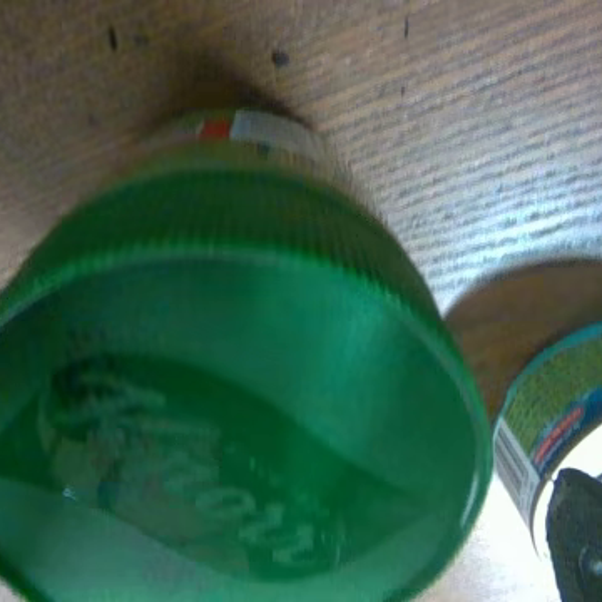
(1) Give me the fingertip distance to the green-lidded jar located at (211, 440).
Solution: 3.9 centimeters.
